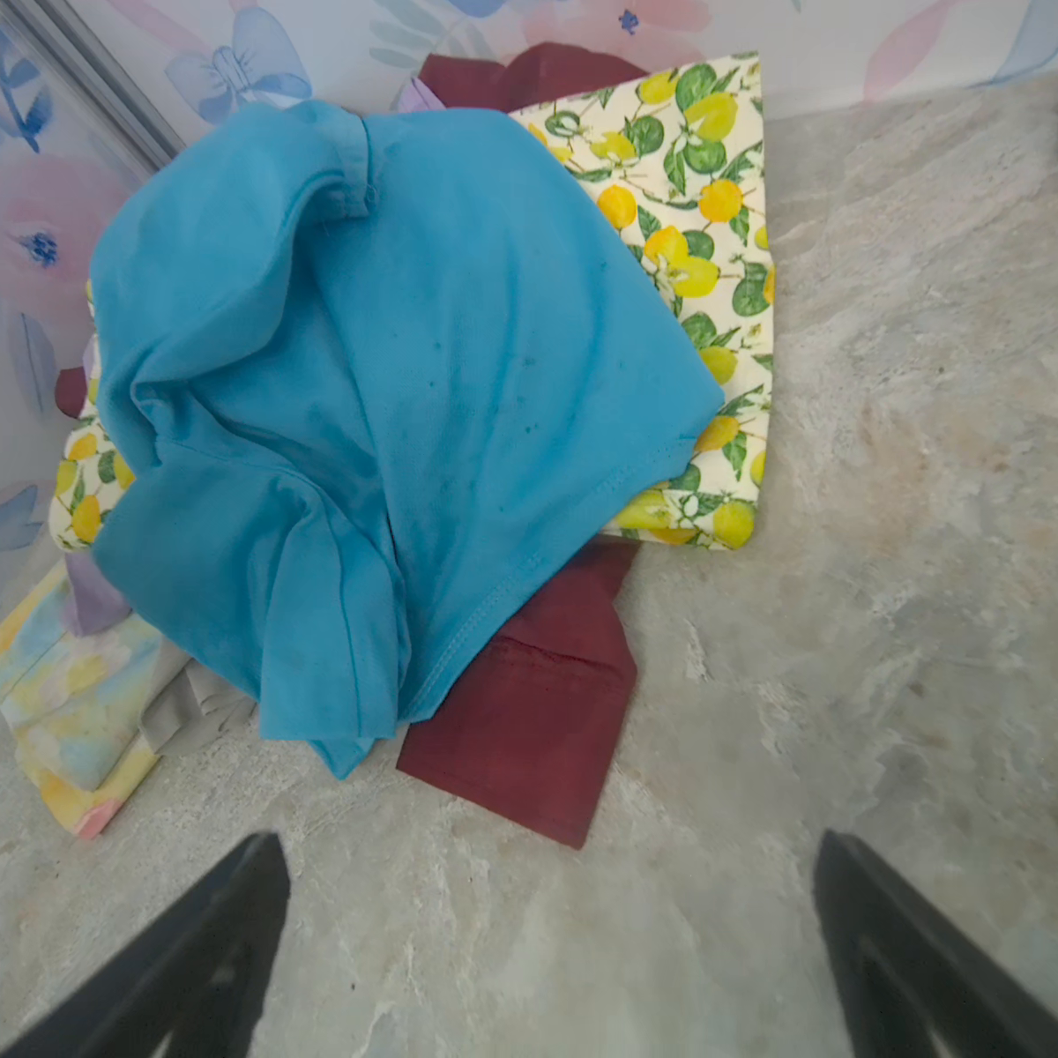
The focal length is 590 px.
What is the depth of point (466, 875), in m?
0.241
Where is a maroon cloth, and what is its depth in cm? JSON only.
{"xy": [551, 71], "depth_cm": 36.8}
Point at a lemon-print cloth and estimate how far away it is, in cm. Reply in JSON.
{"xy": [662, 141], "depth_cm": 31.4}
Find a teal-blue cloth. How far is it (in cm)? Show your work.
Location: (404, 376)
Opposite edges: (131, 603), (568, 176)
Size in the image = √((568 - 131)² + (603 - 176)²) = 611 px
Actual size ≈ 26.9 cm
Distance from the camera = focal length · actual size / size in the image = 590 · 26.9 / 611 = 26.0 cm
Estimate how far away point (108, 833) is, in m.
0.313
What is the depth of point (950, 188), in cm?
30.5
